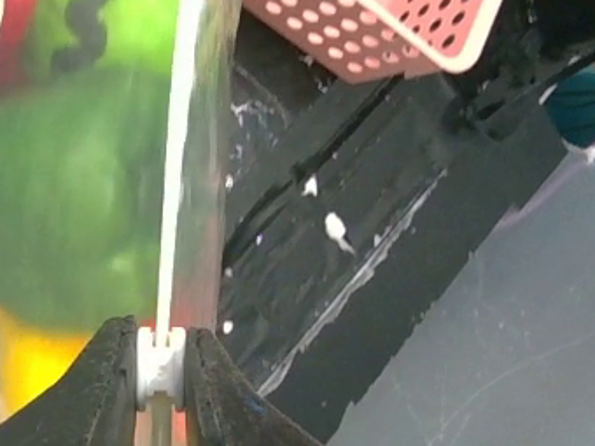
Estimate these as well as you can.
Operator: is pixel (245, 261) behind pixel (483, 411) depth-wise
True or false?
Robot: False.
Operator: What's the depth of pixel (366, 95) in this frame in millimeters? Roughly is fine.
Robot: 474
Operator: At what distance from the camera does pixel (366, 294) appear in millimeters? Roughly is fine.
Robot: 466
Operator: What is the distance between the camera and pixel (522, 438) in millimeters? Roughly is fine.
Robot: 533
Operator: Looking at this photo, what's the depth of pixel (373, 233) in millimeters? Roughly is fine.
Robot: 473
